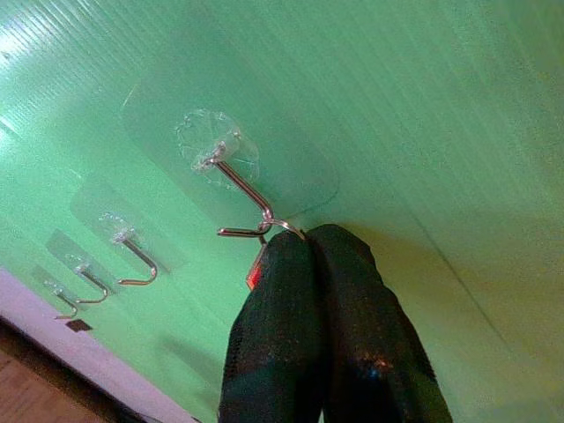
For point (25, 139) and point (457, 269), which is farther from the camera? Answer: point (25, 139)
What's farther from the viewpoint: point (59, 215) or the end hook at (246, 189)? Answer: point (59, 215)
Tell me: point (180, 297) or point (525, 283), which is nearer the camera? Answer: point (525, 283)
